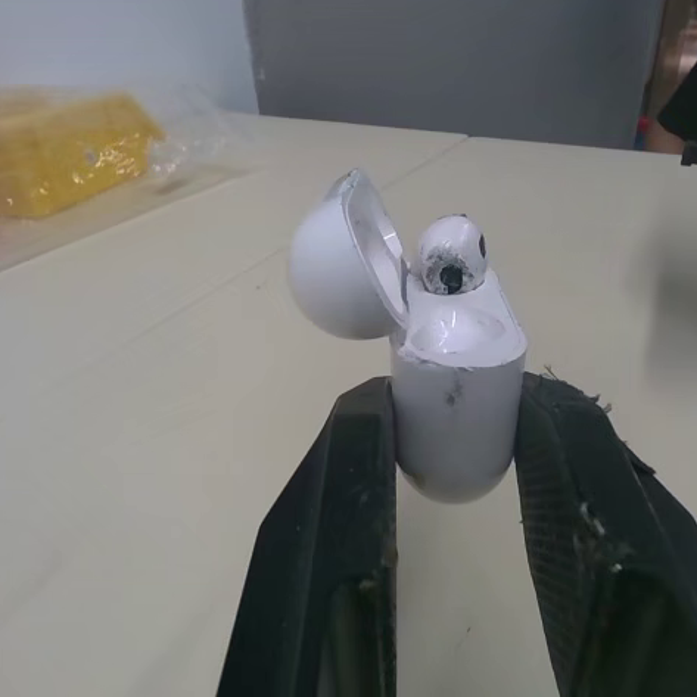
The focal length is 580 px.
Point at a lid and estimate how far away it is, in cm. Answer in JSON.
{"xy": [345, 258], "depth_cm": 7.8}
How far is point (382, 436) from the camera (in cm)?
7.4
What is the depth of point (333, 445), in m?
0.07
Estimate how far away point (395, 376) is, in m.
0.08
